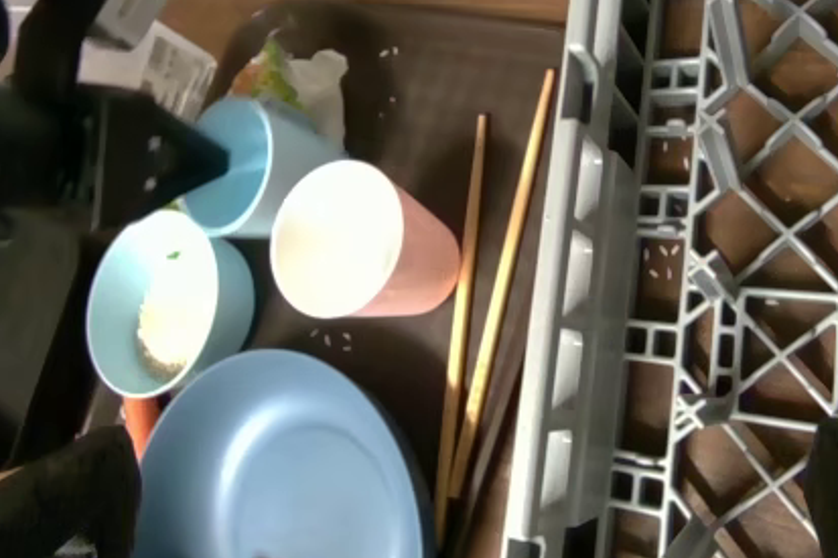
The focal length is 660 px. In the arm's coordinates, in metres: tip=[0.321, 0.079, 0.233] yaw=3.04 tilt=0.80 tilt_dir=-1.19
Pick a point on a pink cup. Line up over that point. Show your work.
Pink cup: at (364, 248)
Where the gripper would land: (698, 435)
Offset right in the image ≈ -0.134 m
Offset up in the image ≈ 0.084 m
Image right, in the arm's axes = (cos(yaw), sin(yaw)) = (cos(3.04), sin(3.04)) = (-0.995, 0.101)
Image up, in the arm's axes = (-sin(yaw), cos(yaw)) = (-0.101, -0.995)
Move = offset right × image right + offset up × image up = -0.134 × (-0.995, 0.101) + 0.084 × (-0.101, -0.995) = (0.125, -0.097) m
Target = tip + move = (0.321, 0.079) + (0.125, -0.097) = (0.446, -0.018) m
Distance to move = √(0.125² + (-0.097)²) = 0.158 m
Lined up before moving (within 0.02 m)? 0.158 ≥ 0.02, so no
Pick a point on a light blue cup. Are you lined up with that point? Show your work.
Light blue cup: at (272, 145)
Where the gripper would land: (698, 435)
Offset right in the image ≈ -0.188 m
Offset up in the image ≈ 0.143 m
Image right, in the arm's axes = (cos(yaw), sin(yaw)) = (cos(3.04), sin(3.04)) = (-0.995, 0.101)
Image up, in the arm's axes = (-sin(yaw), cos(yaw)) = (-0.101, -0.995)
Move = offset right × image right + offset up × image up = -0.188 × (-0.995, 0.101) + 0.143 × (-0.101, -0.995) = (0.173, -0.161) m
Target = tip + move = (0.321, 0.079) + (0.173, -0.161) = (0.494, -0.082) m
Distance to move = √(0.173² + (-0.161)²) = 0.236 m
Lined up (within 0.02 m)? 0.236 ≥ 0.02, so no
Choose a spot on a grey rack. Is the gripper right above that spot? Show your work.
Grey rack: at (644, 108)
Where the gripper would land: (698, 435)
Offset right in the image ≈ -0.012 m
Offset up in the image ≈ 0.159 m
Image right, in the arm's axes = (cos(yaw), sin(yaw)) = (cos(3.04), sin(3.04)) = (-0.995, 0.101)
Image up, in the arm's axes = (-sin(yaw), cos(yaw)) = (-0.101, -0.995)
Move = offset right × image right + offset up × image up = -0.012 × (-0.995, 0.101) + 0.159 × (-0.101, -0.995) = (-0.004, -0.159) m
Target = tip + move = (0.321, 0.079) + (-0.004, -0.159) = (0.317, -0.080) m
Distance to move = √((-0.004)² + (-0.159)²) = 0.159 m
Lined up (within 0.02 m)? 0.159 ≥ 0.02, so no
